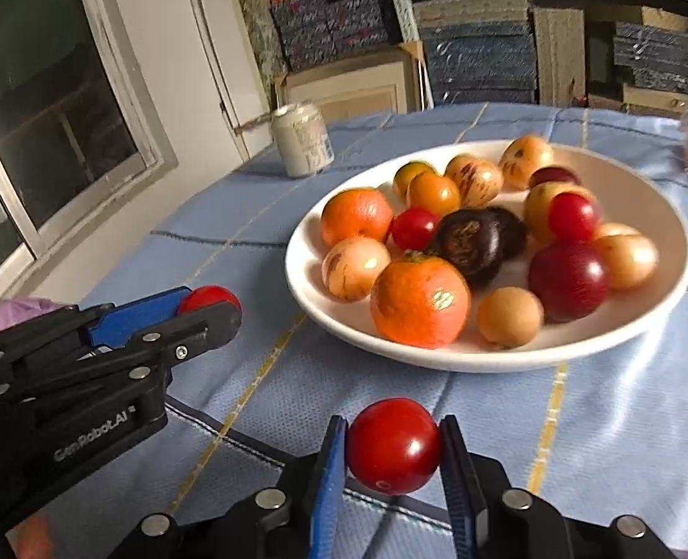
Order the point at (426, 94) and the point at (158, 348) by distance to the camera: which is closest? The point at (158, 348)
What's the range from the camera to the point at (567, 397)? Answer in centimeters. About 14.3cm
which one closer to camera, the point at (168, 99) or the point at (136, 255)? The point at (136, 255)
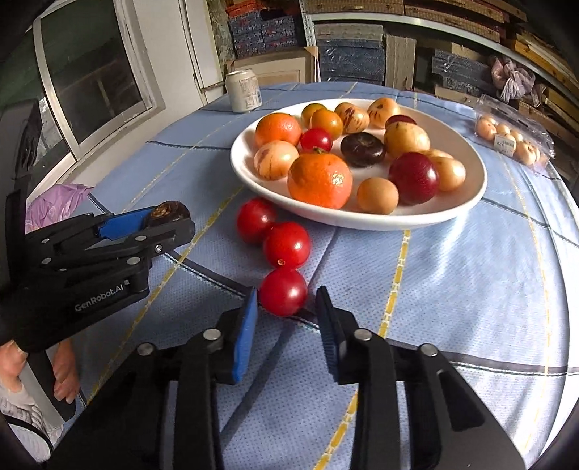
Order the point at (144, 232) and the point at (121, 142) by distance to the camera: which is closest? The point at (144, 232)
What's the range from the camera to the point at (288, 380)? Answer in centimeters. About 10.2cm
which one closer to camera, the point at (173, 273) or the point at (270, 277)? The point at (270, 277)
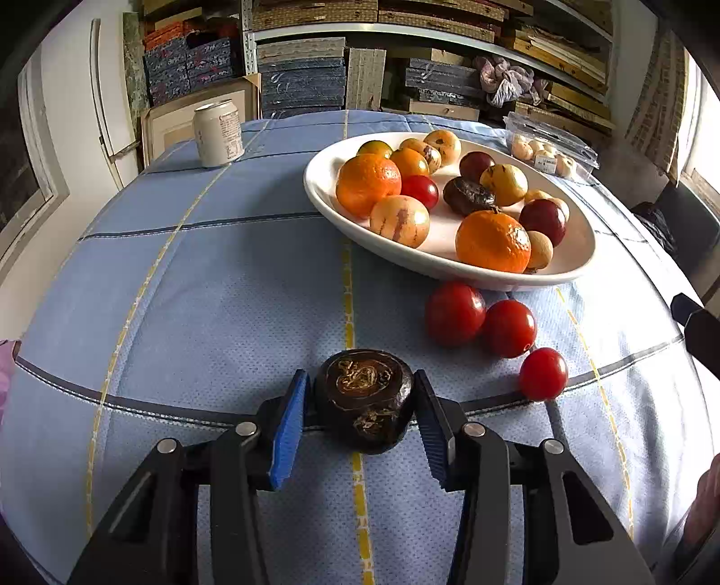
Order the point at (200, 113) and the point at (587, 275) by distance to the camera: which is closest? The point at (587, 275)
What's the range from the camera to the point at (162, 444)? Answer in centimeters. About 6.2cm
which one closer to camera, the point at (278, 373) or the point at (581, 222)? The point at (278, 373)
